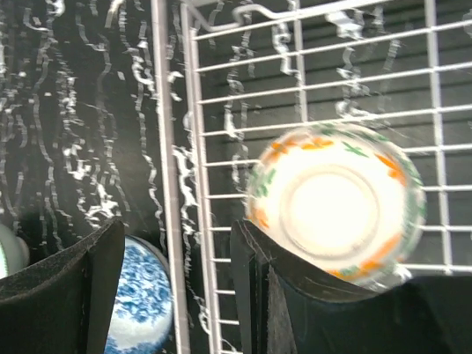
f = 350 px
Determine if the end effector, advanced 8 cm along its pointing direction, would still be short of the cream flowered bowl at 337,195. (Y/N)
N.
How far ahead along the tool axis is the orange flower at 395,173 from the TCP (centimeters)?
5 cm.
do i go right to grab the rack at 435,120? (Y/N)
Y.
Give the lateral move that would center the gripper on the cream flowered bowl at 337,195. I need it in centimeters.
Right by 9 cm.
